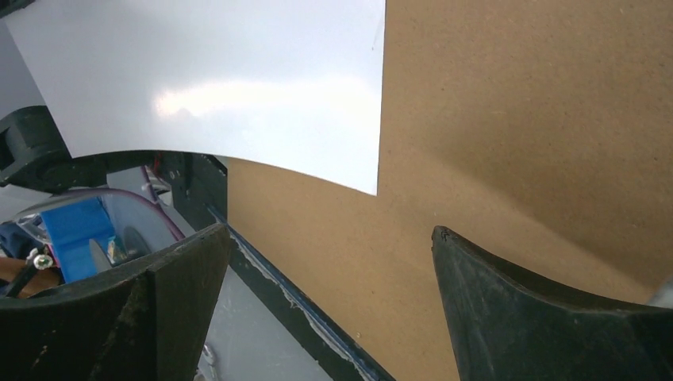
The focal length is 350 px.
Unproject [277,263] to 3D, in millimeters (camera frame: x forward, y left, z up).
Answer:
(333, 63, -72)

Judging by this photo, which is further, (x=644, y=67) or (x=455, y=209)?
(x=455, y=209)

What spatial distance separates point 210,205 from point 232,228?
48mm

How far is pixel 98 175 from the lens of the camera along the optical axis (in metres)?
0.391

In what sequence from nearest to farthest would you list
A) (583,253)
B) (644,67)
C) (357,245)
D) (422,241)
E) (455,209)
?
(644,67)
(583,253)
(455,209)
(422,241)
(357,245)

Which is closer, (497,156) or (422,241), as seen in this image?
(497,156)

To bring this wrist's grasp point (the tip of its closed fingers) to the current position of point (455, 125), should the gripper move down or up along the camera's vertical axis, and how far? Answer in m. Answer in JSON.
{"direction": "up", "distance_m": 0.051}

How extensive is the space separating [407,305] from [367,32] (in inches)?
6.85

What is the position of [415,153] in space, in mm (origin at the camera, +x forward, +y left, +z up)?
(195, -41, 20)

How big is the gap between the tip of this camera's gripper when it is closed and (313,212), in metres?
0.125

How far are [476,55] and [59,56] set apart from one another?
31.6 cm

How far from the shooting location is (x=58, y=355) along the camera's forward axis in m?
0.061

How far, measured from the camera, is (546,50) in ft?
0.455

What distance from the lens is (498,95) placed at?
0.513 ft

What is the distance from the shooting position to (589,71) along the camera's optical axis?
5.17 inches

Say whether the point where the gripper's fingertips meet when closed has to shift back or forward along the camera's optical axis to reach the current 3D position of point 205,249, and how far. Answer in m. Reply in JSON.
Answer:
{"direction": "back", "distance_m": 0.026}

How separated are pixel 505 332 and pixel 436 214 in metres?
0.117

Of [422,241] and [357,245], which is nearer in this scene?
[422,241]

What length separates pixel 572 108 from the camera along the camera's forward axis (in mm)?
138

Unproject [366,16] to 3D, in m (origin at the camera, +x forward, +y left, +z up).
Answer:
(0.189, -0.013, 0.095)

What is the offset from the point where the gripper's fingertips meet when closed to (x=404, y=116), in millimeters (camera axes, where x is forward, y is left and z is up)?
(44, -40, 59)

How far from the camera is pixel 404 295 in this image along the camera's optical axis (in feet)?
0.762

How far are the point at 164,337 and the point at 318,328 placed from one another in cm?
24.1

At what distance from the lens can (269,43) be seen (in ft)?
0.813

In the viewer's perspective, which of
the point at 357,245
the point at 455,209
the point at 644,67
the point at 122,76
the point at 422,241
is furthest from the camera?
the point at 122,76

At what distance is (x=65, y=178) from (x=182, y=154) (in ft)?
0.398

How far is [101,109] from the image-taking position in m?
0.298
